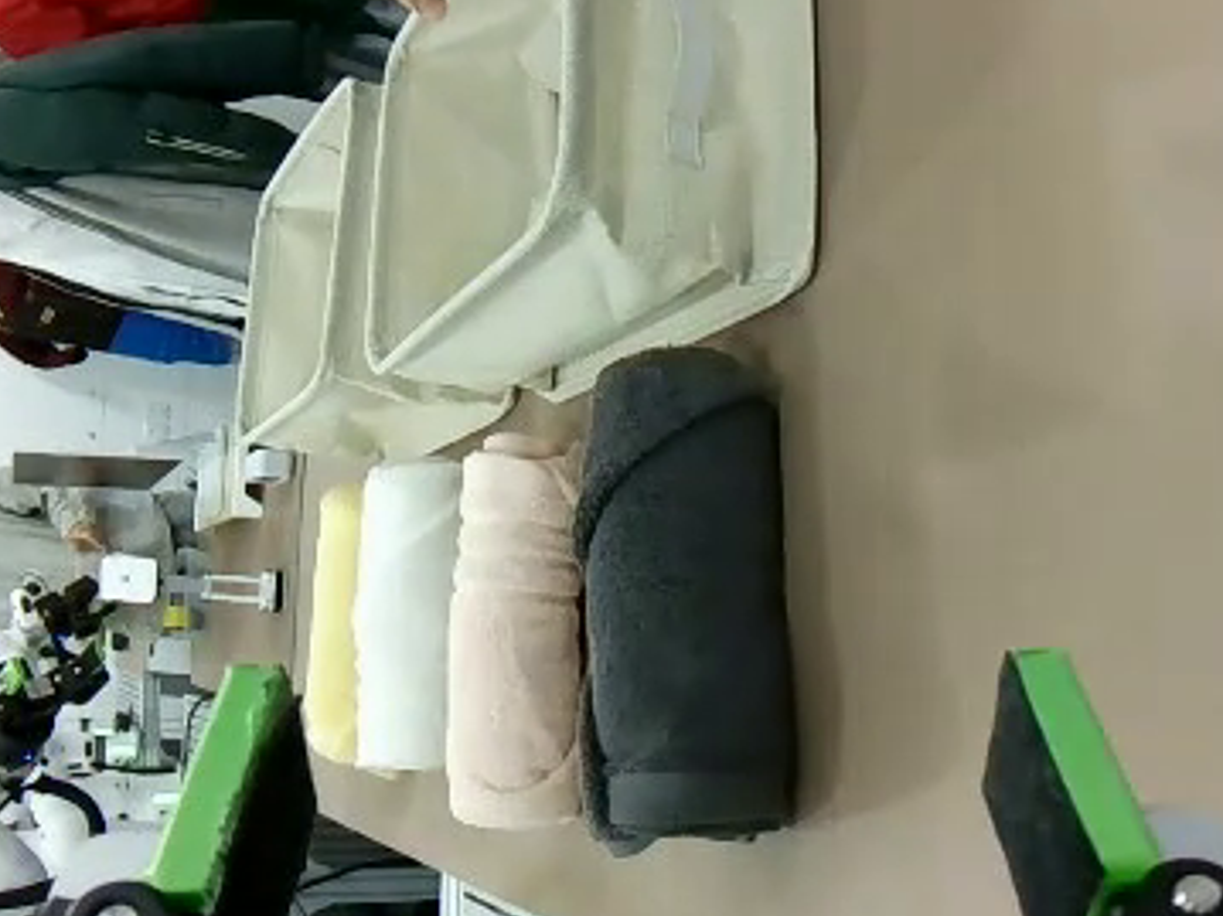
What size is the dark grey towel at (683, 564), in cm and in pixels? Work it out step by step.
Physical size: about 19.9 cm
Edge pixels: (677, 351), (692, 835)
Size in the image = sqrt((692 - 677)^2 + (835 - 351)^2) = 484 px
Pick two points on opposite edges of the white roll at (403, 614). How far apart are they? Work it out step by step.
Physical size: about 20.3 cm
Edge pixels: (394, 771), (413, 466)
Size in the image = sqrt((413 - 394)^2 + (771 - 466)^2) = 306 px
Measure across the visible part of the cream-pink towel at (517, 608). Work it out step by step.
Physical size: about 20.8 cm
Edge pixels: (511, 826), (522, 442)
Size in the image = sqrt((522 - 511)^2 + (826 - 442)^2) = 384 px
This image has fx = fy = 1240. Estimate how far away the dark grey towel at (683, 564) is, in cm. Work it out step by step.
Distance from the camera = focal length * physical size / size in the image = 1240 * 19.9 / 484 = 51.0 cm
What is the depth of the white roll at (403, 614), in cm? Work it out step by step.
Distance from the camera = focal length * physical size / size in the image = 1240 * 20.3 / 306 = 82.3 cm
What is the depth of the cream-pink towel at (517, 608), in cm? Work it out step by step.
Distance from the camera = focal length * physical size / size in the image = 1240 * 20.8 / 384 = 67.2 cm
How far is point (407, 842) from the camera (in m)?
0.899
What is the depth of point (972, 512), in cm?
43.9
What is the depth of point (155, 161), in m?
1.940
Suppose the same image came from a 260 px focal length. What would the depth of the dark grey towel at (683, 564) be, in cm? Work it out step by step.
Distance from the camera = focal length * physical size / size in the image = 260 * 19.9 / 484 = 10.7 cm
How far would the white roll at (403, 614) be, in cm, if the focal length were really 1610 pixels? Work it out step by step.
Distance from the camera = focal length * physical size / size in the image = 1610 * 20.3 / 306 = 106.8 cm
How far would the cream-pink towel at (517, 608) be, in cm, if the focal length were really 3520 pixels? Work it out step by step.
Distance from the camera = focal length * physical size / size in the image = 3520 * 20.8 / 384 = 190.7 cm
